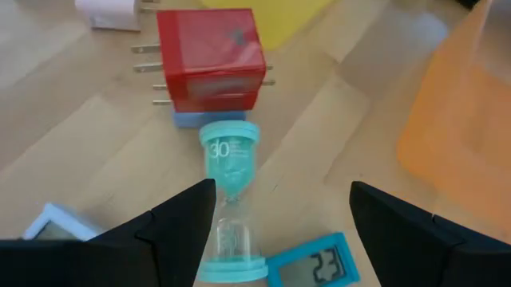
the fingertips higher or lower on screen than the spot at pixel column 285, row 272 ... Higher.
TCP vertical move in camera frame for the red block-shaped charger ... Up.
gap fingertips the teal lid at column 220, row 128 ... 3in.
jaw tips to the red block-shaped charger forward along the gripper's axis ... 2in.
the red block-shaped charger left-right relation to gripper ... Left.
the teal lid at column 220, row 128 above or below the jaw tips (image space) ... Above.
